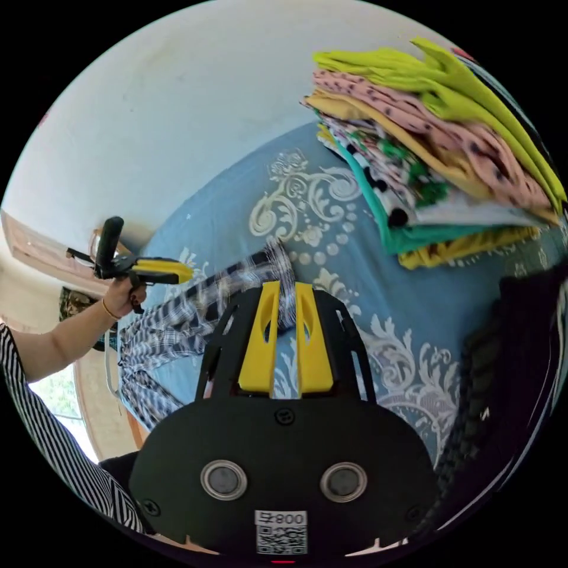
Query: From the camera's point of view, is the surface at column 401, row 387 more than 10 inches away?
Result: No
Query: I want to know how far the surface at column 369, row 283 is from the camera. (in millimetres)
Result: 196
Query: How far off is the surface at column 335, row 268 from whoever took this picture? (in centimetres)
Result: 22.2
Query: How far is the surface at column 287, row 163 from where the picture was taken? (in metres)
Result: 0.324
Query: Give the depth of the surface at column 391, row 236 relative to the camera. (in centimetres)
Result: 13.8
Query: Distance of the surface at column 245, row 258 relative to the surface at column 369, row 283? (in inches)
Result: 8.2
